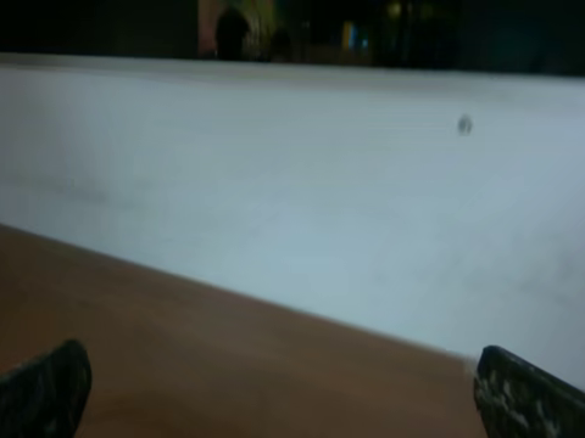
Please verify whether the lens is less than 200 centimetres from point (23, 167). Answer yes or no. yes
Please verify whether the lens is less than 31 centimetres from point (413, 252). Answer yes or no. no
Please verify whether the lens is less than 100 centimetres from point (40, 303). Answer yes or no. yes
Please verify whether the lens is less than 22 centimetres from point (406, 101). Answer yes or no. no
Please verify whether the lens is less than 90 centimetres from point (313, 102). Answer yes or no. yes
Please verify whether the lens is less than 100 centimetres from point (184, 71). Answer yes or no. yes
